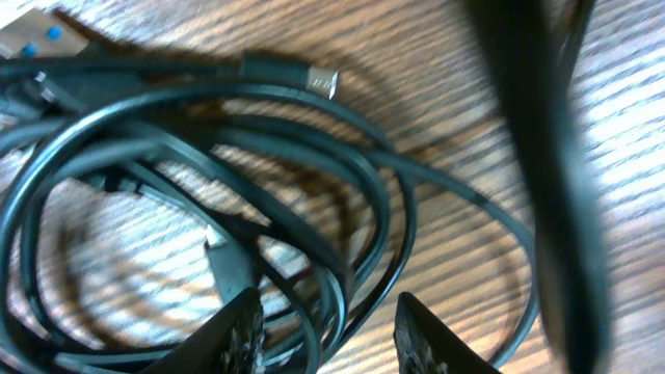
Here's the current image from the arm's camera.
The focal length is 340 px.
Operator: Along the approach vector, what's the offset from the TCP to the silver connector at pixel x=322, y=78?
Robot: 1.7 centimeters
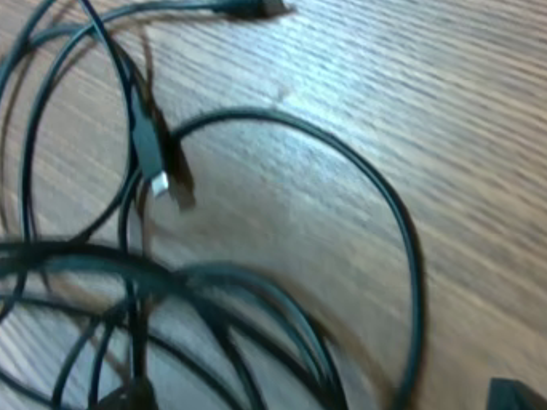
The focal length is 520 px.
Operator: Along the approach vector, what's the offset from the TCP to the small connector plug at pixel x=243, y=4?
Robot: 13.3 centimeters
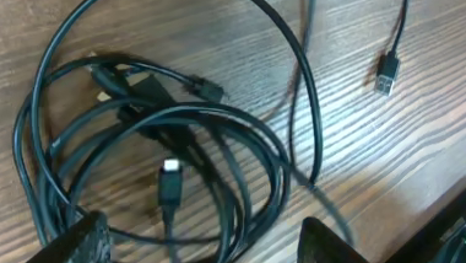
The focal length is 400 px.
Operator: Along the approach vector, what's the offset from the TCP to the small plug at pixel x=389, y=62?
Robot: 21.8 centimeters
